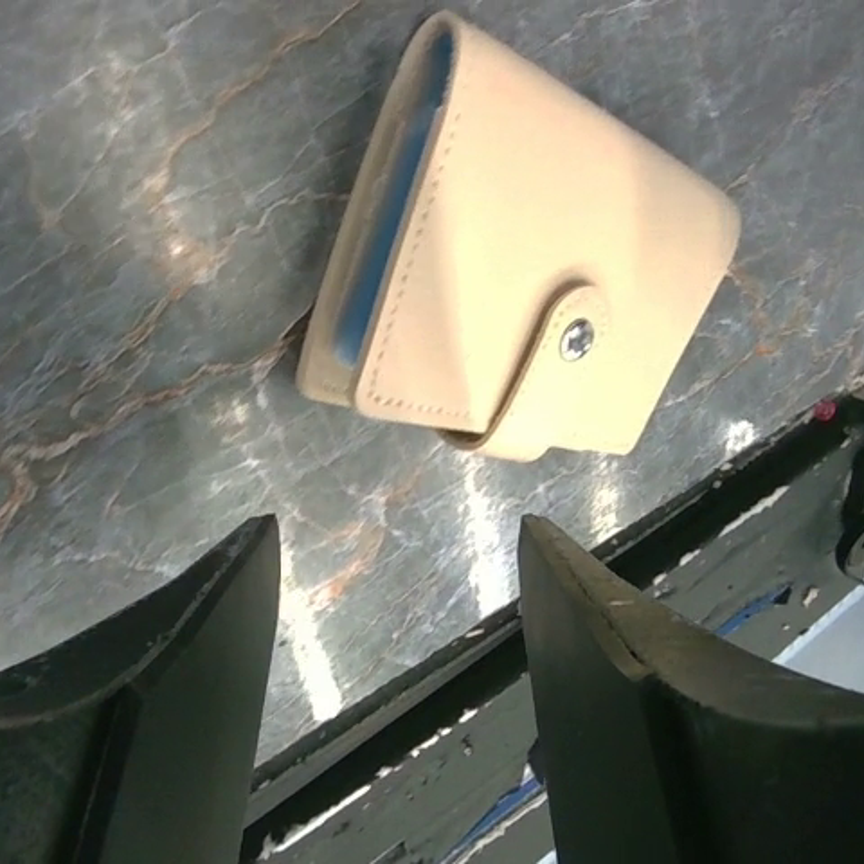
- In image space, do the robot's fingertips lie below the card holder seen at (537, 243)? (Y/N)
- Y.
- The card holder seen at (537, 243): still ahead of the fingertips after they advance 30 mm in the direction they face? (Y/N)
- Y.
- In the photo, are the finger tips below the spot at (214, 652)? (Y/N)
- N.
